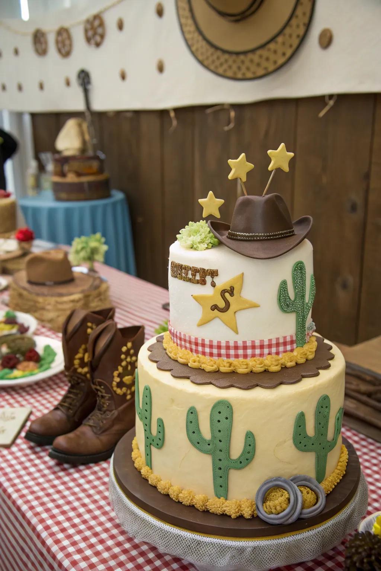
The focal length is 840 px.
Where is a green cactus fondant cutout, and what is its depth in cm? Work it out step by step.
Location: (219, 444)
Edge pixels: (212, 406), (226, 498)
Span in the image = sqrt((226 - 212)^2 + (498 - 406)^2) = 93 px
Real span: about 10.5 cm
Distance from the camera = focal length * real span / span in the image = 840 * 10.5 / 93 = 94.8 cm
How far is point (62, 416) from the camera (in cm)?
118.2
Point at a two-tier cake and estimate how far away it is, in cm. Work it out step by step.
Location: (239, 382)
Edge pixels: (236, 536), (245, 159)
Span in the image = sqrt((245 - 236)^2 + (536 - 159)^2) = 377 px
Real span: about 43.4 cm
Distance from the camera = focal length * real span / span in the image = 840 * 43.4 / 377 = 96.7 cm
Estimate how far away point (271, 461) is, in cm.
95.5
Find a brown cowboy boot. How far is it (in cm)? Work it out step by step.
Location: (108, 396)
Edge pixels: (82, 464), (127, 328)
Span in the image = sqrt((127 - 82)^2 + (464 - 328)^2) = 143 px
Real span: about 19.2 cm
Distance from the camera = focal length * real span / span in the image = 840 * 19.2 / 143 = 112.8 cm
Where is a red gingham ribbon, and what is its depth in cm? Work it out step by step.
Location: (234, 345)
Edge pixels: (172, 339), (307, 339)
Span in the image = 307 - 172 = 135 px
Real span: about 15.8 cm
Distance from the camera = focal length * real span / span in the image = 840 * 15.8 / 135 = 98.3 cm
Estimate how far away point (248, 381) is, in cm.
96.0
